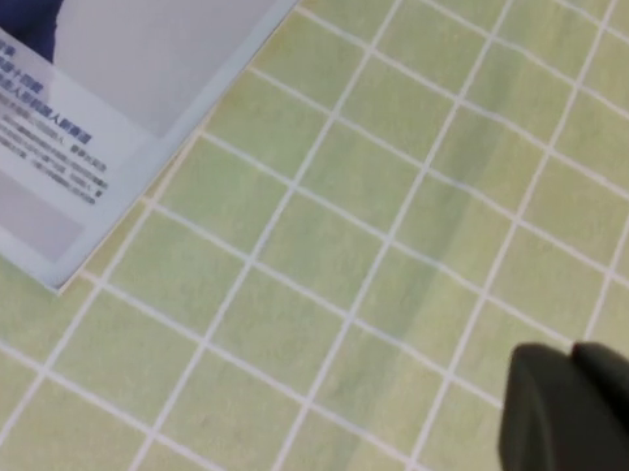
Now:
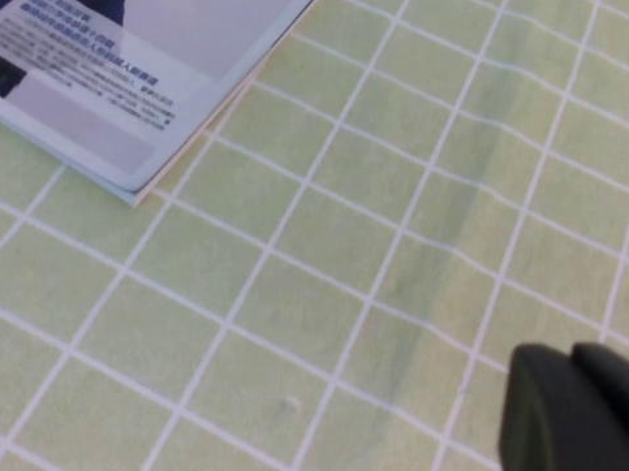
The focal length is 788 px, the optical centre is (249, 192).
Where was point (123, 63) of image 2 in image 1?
[51, 113]
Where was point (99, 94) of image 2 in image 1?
[22, 155]
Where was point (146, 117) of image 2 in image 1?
[75, 187]
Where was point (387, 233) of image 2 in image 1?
[334, 322]
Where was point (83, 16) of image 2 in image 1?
[7, 49]
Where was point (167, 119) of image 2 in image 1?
[99, 189]
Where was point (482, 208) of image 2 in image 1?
[439, 292]
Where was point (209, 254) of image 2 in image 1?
[138, 351]
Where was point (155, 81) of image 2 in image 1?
[88, 138]
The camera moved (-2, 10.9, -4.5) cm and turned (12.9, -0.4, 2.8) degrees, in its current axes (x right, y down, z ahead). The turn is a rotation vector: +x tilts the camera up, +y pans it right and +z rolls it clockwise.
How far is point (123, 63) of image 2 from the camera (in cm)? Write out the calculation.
In image 1: (51, 113)
Lens distortion: small
Corrected for the turn = (51, 113) rotated by (-12.9, 0.4, -2.8) degrees = (57, 301)
Parallax in y = 301 - 63 = 238 px
Pixels from centre = 301 - 192 = 109 px
Depth = (focal length * move down - pixels from centre * move ahead) / parallax = (788 * 10.9 - 109 * (-4.5)) / 238 = (8589.2 - (-490.5)) / 238 = 9079.7 / 238 = 38.2 cm
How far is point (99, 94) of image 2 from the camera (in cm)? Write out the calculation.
In image 1: (22, 155)
Lens distortion: small
Corrected for the turn = (22, 155) rotated by (-12.9, 0.4, -2.8) degrees = (27, 345)
Parallax in y = 345 - 94 = 251 px
Pixels from centre = 345 - 192 = 153 px
Depth = (focal length * move down - pixels from centre * move ahead) / parallax = (788 * 10.9 - 153 * (-4.5)) / 251 = (8589.2 - (-688.5)) / 251 = 9277.7 / 251 = 37.0 cm
